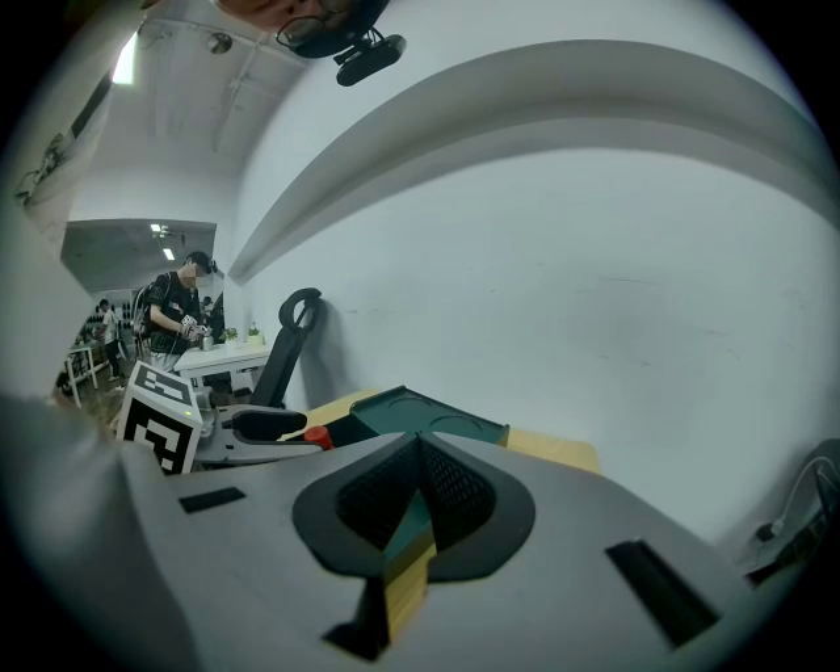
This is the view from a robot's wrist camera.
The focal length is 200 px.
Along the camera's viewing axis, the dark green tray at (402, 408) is 36.0 centimeters out.
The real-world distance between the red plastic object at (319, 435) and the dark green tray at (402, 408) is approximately 17.9 centimeters.
